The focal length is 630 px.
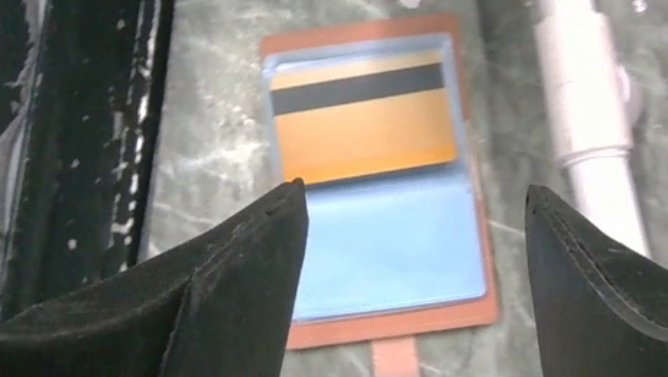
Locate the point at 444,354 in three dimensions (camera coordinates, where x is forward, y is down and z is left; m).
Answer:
(0.307, 0.080, -0.054)

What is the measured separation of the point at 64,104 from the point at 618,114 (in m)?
0.28

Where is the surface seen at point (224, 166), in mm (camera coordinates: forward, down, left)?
(337, -12, 55)

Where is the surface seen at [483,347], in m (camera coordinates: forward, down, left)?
(0.304, 0.076, -0.073)

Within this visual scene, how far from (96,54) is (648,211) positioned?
0.993 ft

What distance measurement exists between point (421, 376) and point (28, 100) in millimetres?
248

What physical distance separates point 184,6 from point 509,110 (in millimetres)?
187

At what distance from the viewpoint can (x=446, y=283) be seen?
0.30 meters

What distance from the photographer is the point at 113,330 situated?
7.2 centimetres

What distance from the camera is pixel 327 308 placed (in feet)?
1.01

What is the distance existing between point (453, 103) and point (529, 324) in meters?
0.11

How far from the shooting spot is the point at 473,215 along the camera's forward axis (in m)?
0.30

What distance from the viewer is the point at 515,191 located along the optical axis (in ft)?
1.02

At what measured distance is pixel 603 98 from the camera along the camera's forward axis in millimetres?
248

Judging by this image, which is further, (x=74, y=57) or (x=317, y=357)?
(x=74, y=57)

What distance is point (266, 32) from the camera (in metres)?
0.34

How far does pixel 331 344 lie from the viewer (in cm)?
30.9

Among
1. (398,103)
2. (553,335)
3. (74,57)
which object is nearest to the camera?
(553,335)

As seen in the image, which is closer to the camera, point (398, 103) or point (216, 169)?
point (398, 103)

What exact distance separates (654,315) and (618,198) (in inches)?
7.68

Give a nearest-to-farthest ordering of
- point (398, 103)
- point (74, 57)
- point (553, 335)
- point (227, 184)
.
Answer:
point (553, 335) → point (398, 103) → point (227, 184) → point (74, 57)

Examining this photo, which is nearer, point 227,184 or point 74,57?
point 227,184

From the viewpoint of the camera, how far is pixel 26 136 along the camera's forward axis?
35.4 cm
